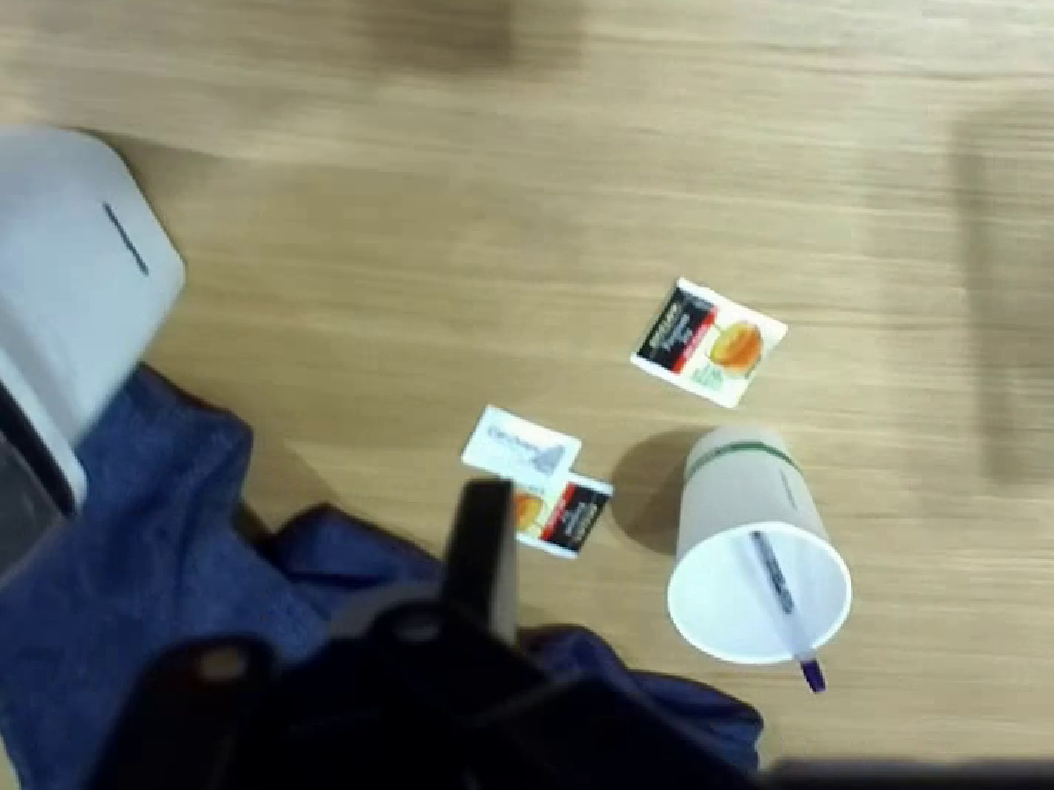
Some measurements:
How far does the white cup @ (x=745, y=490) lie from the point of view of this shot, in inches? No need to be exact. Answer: 21 in
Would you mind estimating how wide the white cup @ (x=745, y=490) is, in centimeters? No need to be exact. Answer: 8 cm
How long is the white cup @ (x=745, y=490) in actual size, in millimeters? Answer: 119 mm
